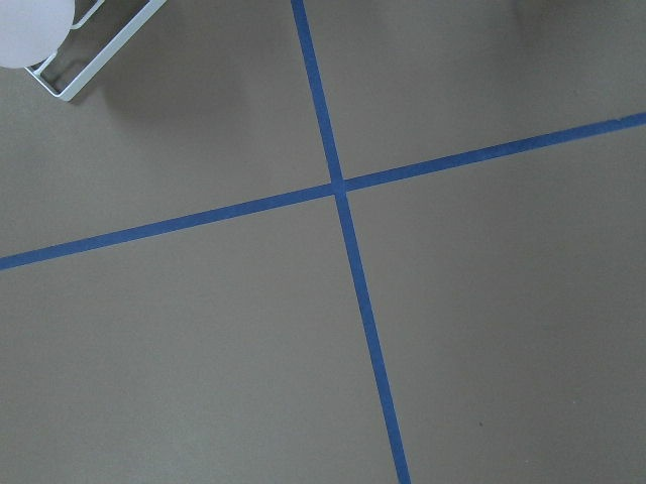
Prompt: Based on this photo, what's the distance between point (444, 192) and point (629, 37) (centimetres)? Use a full sentence.
Response: A straight line from point (444, 192) to point (629, 37) would be 19.5 cm long.

Prompt: camera to point (629, 37) distance pls
Report lengths in centimetres. Use a full sentence.
Response: Point (629, 37) sits 37.9 cm from the camera.

Prompt: What's the as-the-crow-flies distance from point (438, 328) to point (86, 144) (centimetres)? Use a full sentence.
Response: Between point (438, 328) and point (86, 144), the distance is 33.1 cm.

Prompt: Distance between point (363, 438) and point (51, 237) please
Report lengths in centimetres. Use a full sentence.
Response: The Euclidean distance from point (363, 438) to point (51, 237) measures 31.3 cm.

Prompt: Tell me the distance between the camera and point (86, 144). Report lengths in centimetres. Use a full sentence.
Response: Point (86, 144) is at a depth of 39.1 cm.

Prompt: How far away from the viewer does point (444, 192) sit (centimetres)? Use a full sentence.
Response: Point (444, 192) lies at roughly 38.7 cm from the camera.

Prompt: Camera distance of point (493, 449) (centimetres)? Use a full sentence.
Response: The z-distance from the camera to point (493, 449) is 39.5 cm.

